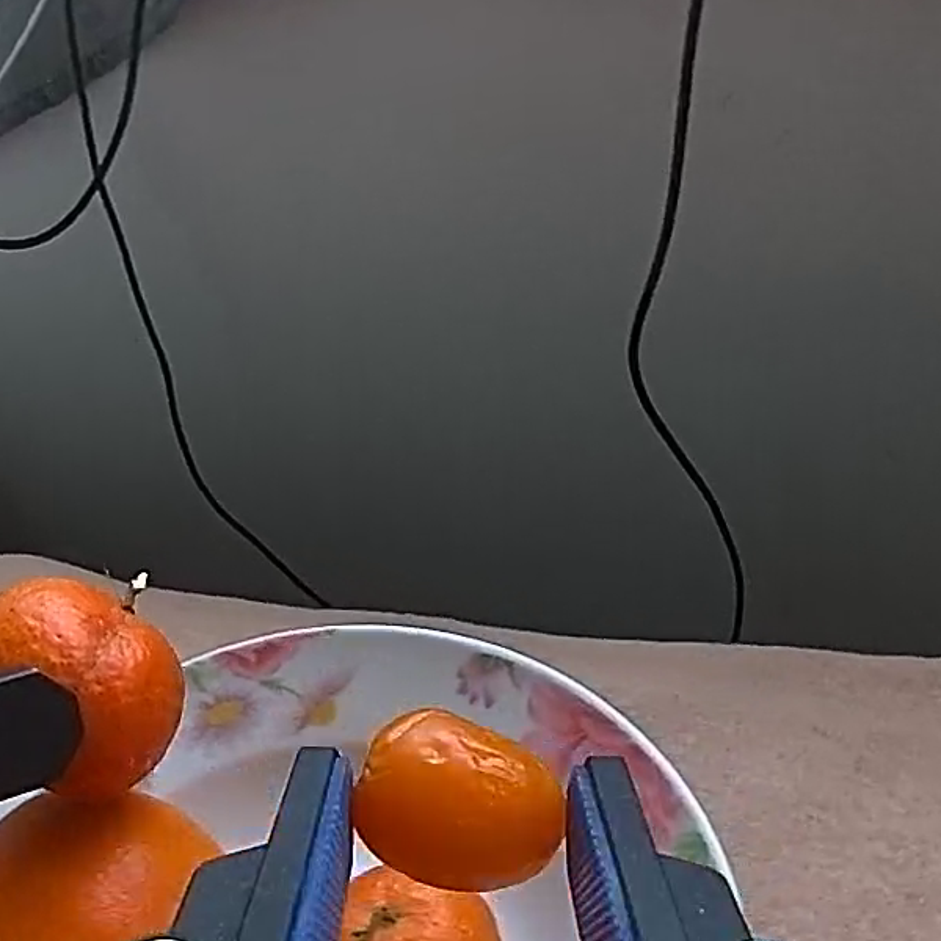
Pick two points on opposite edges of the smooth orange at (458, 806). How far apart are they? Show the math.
Actual span ~ 2.1 cm
Endpoints: (424, 881), (493, 733)
Apparent span = sqrt((493 - 424)**2 + (881 - 733)**2) = 163 px
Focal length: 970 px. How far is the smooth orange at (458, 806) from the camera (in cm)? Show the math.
Depth = focal length * actual span / apparent span = 970 * 2.1 / 163 = 12.5 cm
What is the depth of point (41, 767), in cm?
13.2
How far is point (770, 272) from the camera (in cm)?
30.7
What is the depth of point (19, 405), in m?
0.50
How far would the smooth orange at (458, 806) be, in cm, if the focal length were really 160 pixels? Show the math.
Depth = focal length * actual span / apparent span = 160 * 2.1 / 163 = 2.1 cm
